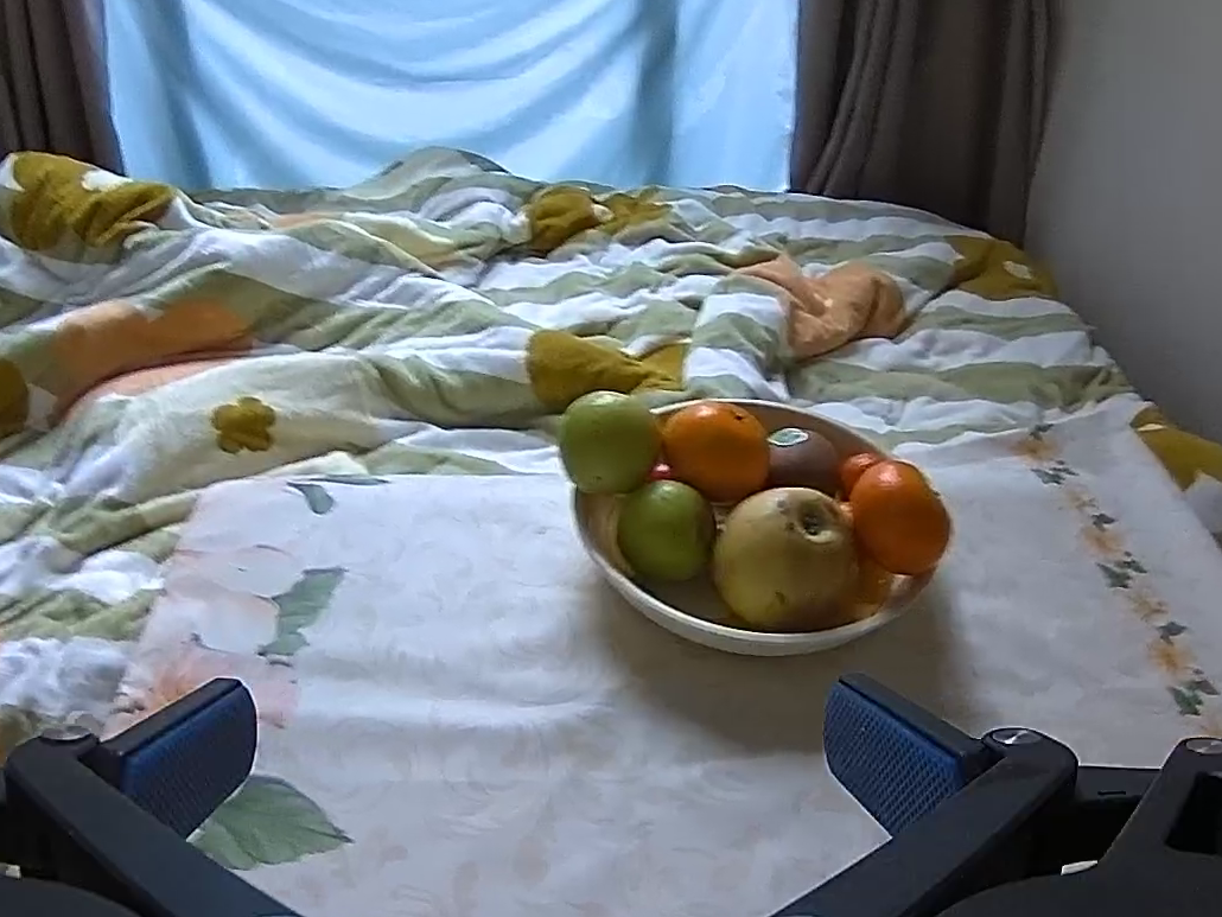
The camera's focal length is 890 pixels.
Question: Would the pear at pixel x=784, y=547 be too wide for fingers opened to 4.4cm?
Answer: yes

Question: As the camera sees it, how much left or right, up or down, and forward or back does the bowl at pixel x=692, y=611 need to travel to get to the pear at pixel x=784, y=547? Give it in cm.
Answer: 3.5cm right / 3.3cm up / 3.6cm back

